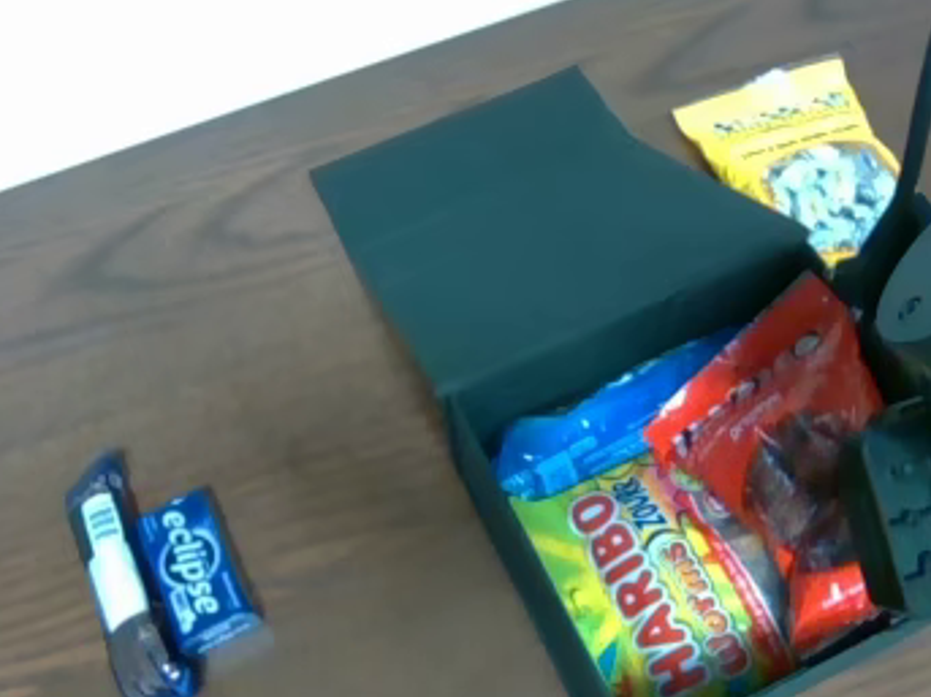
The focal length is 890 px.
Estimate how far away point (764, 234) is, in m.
0.441
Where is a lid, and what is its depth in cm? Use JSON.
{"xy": [527, 226], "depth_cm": 51.6}
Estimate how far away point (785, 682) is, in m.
0.343
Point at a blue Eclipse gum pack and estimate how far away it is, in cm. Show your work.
Position in the image: (213, 616)
Edges: (168, 504), (224, 645)
Apparent size = sqrt((224 - 168)^2 + (645 - 504)^2) = 152 px
Real size: about 8.0 cm
Distance = focal length * real size / apparent size = 890 * 8.0 / 152 = 46.8 cm
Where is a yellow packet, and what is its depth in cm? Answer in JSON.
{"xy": [780, 131], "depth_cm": 53.8}
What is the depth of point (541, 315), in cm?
43.5
